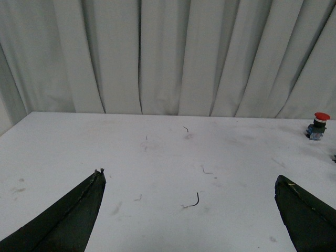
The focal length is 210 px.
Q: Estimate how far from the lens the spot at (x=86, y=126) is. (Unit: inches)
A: 24.7
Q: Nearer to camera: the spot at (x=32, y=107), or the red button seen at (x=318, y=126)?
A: red button seen at (x=318, y=126)
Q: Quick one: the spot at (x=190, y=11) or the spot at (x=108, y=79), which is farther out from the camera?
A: spot at (x=108, y=79)
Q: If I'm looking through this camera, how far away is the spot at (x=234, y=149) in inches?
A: 21.8
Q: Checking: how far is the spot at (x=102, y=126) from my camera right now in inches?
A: 24.6
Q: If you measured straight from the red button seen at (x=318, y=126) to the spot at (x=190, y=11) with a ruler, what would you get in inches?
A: 18.5
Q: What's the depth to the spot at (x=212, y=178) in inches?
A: 18.0
